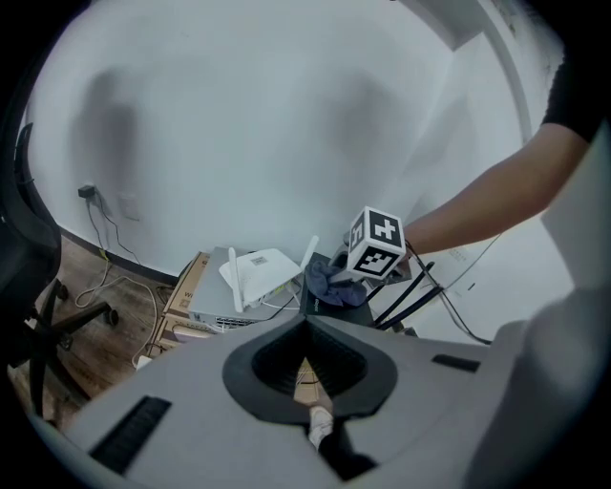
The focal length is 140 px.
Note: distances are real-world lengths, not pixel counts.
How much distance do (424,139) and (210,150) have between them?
0.620m

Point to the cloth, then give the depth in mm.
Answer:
(329, 284), 304 mm

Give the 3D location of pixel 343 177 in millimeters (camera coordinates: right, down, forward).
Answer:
(107, -193, 383)

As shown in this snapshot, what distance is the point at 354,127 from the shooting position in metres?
0.304

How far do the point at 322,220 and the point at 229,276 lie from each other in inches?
12.23

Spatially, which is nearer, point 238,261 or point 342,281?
point 342,281

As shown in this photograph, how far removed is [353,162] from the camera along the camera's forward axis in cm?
36.2

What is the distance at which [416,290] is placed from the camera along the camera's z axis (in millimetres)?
662

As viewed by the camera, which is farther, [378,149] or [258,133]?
[378,149]

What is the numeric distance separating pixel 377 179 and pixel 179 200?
60.9cm

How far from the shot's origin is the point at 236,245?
0.463 meters

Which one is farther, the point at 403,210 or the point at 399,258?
the point at 403,210

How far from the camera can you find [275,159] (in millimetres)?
337

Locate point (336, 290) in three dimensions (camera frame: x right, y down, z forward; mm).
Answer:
(69, 104, 309)

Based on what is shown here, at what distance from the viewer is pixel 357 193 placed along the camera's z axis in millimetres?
416

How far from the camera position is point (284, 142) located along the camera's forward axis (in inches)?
12.39

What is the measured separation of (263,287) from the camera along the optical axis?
28.6 centimetres

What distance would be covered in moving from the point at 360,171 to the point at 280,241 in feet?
1.087
